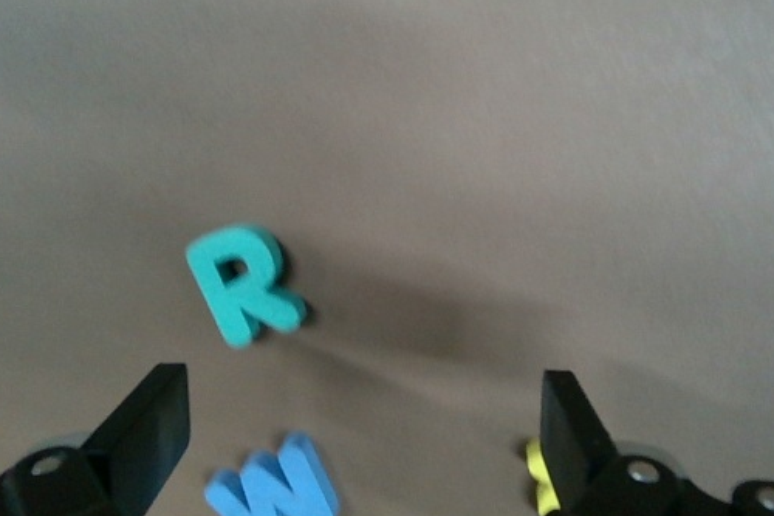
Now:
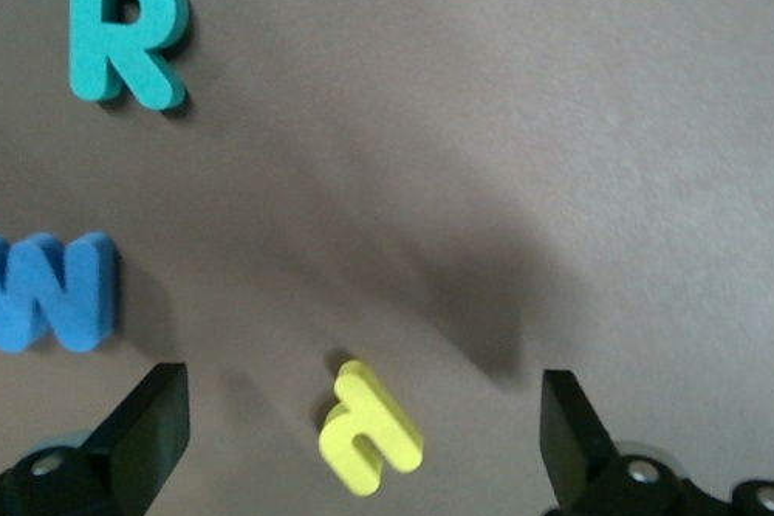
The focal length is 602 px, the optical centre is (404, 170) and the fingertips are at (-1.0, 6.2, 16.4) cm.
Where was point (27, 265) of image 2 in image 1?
[257, 483]
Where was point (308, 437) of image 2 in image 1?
out of view
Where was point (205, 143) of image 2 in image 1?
[335, 331]
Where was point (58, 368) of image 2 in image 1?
out of view
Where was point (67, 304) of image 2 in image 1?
[298, 500]
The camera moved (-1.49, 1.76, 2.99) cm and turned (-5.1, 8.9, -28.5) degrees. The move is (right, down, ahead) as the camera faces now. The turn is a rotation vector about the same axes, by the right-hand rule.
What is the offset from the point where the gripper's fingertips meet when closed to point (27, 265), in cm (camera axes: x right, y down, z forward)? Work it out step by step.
Same point in image 1: (257, 483)
Lens distortion: small
With the camera's turn undone = (257, 483) rotated by (5.1, -8.9, 28.5) degrees = (38, 306)
Disparity in y = 306 - 265 = 41 px
Pixels from centre = 306 - 170 = 136 px
Depth = (focal length * move down - pixels from centre * move ahead) / disparity = (602 * 1.76 - 136 * 2.99) / 41 = (1059.52 - 406.64) / 41 = 652.88 / 41 = 15.9 cm
Right of the camera = (x - centre x) * depth / focal length = (27 - 404) * 15.9 / 602 = -10.0 cm
Down from the camera = (y - centre y) * depth / focal length = (265 - 170) * 15.9 / 602 = 2.5 cm
From the fingertips = (right, down, depth) - fingertips = (-10.0, 2.5, 15.9) - (-1.0, 6.2, 16.4) = (-9.0, -3.7, -0.5) cm
Between the fingers? no
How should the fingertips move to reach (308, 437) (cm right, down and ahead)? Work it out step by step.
Same point in image 1: out of view, so can't triangulate
Depth by eye ≈ 16.8 cm
Right of the camera = (x - centre x) * depth / focal length = (308 - 404) * 16.8 / 602 = -2.7 cm
Down from the camera = (y - centre y) * depth / focal length = (437 - 170) * 16.8 / 602 = 7.5 cm
From the fingertips = (right, down, depth) - fingertips = (-2.7, 7.5, 16.8) - (-1.0, 6.2, 16.4) = (-1.7, 1.3, 0.4) cm
Between the fingers? maybe
